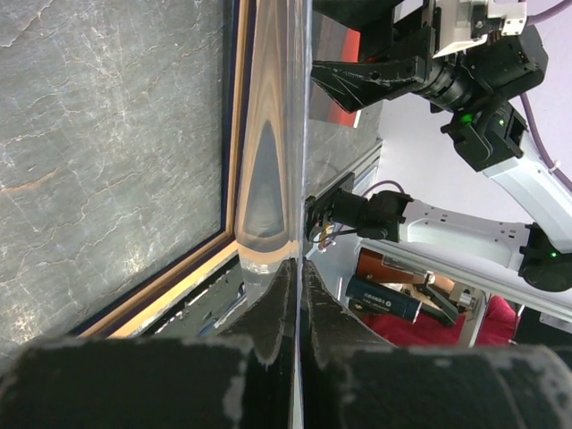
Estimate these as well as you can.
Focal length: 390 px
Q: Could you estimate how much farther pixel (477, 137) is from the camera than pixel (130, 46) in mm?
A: 134
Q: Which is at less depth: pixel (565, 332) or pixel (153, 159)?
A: pixel (153, 159)
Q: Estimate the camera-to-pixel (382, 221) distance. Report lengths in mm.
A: 670
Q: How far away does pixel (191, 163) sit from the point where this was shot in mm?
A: 367
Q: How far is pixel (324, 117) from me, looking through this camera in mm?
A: 599
